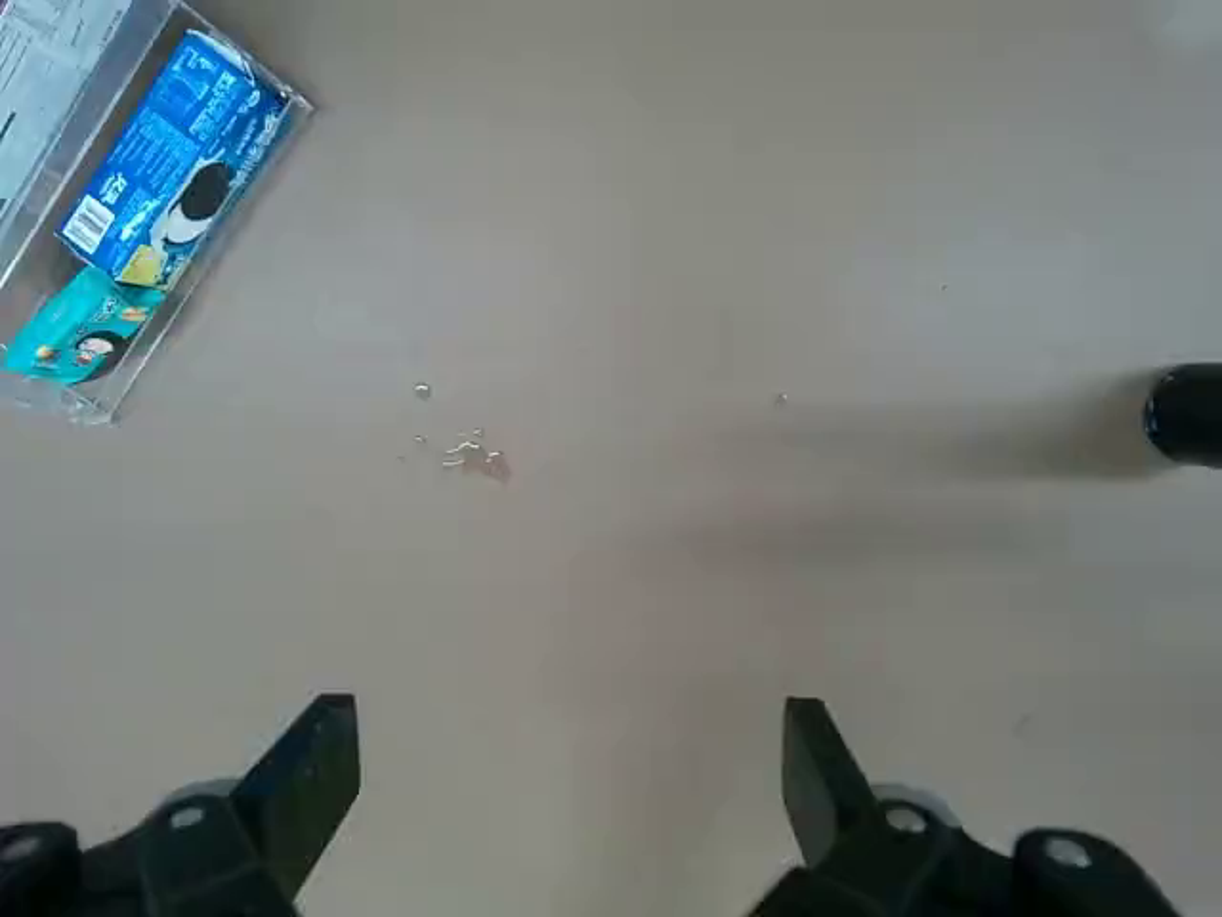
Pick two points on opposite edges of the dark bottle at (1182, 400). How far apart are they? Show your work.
Real size ≈ 8.1 cm
Edges: (1182, 365), (1182, 463)
Apparent size = 463 - 365 = 98 px
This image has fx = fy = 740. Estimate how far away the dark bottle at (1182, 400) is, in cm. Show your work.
Distance from the camera = focal length * real size / apparent size = 740 * 8.1 / 98 = 61.2 cm
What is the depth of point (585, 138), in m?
0.587
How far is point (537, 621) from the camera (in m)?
0.647
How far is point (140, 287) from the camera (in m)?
0.553
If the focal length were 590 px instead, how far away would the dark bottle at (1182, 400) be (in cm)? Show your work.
Distance from the camera = focal length * real size / apparent size = 590 * 8.1 / 98 = 48.8 cm
